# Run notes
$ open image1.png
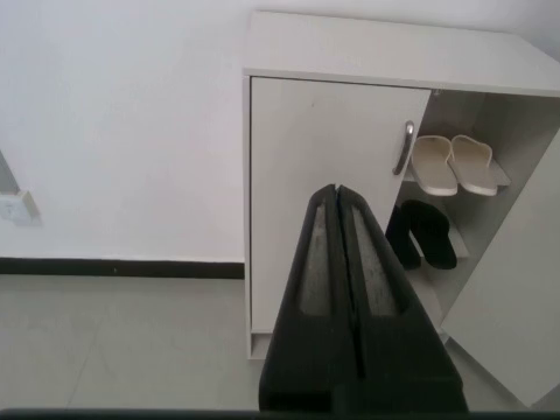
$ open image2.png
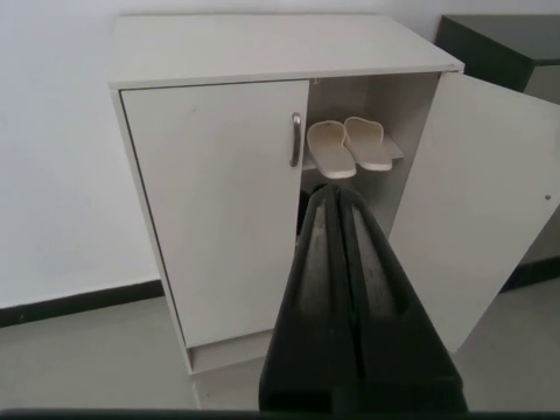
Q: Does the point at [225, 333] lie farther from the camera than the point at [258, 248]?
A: yes
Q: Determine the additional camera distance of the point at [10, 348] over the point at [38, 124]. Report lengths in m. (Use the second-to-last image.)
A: ~0.139 m
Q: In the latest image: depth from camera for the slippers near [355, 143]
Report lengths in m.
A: ~0.661 m
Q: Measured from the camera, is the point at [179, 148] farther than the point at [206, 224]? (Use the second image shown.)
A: no
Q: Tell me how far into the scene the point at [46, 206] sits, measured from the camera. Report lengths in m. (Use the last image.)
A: ~0.768 m
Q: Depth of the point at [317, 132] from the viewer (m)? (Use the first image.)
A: ~0.468 m
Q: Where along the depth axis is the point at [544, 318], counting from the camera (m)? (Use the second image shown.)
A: ~0.986 m
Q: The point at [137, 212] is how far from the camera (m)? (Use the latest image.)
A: ~0.822 m
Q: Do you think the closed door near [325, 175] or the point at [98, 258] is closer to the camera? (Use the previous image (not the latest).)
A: the closed door near [325, 175]
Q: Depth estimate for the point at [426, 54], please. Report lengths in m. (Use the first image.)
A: ~0.507 m
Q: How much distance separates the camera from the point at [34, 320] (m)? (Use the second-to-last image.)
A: ~0.942 m
